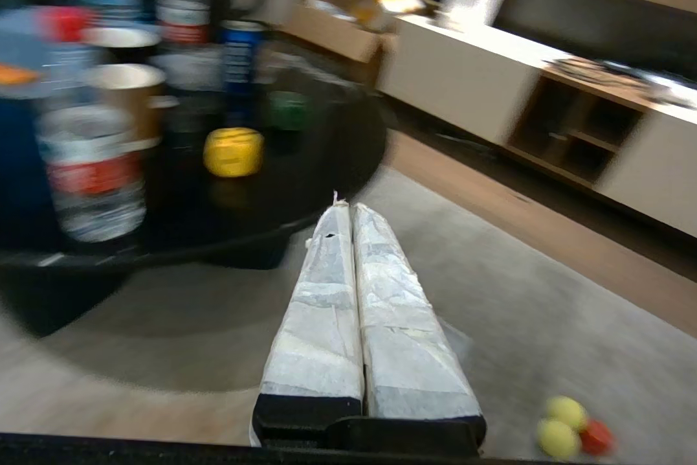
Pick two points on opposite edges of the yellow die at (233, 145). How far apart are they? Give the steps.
Physical size ≈ 6.4 cm
Edges: (233, 127), (233, 177)
Apparent size = 177 - 127 = 50 px
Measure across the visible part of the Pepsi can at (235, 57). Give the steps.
Physical size ≈ 5.6 cm
Edges: (223, 57), (256, 57)
Apparent size = 256 - 223 = 33 px
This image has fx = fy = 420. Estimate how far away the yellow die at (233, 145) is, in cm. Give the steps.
Depth = focal length · physical size / apparent size = 420 · 6.4 / 50 = 53.8 cm
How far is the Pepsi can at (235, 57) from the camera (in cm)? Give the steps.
Depth = focal length · physical size / apparent size = 420 · 5.6 / 33 = 71.3 cm
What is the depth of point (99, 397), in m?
0.75
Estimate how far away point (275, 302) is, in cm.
98.0
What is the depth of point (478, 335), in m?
1.01
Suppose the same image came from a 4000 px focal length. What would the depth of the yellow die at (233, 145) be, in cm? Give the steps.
Depth = focal length · physical size / apparent size = 4000 · 6.4 / 50 = 512.0 cm
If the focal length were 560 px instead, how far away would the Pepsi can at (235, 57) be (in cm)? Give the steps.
Depth = focal length · physical size / apparent size = 560 · 5.6 / 33 = 95.0 cm
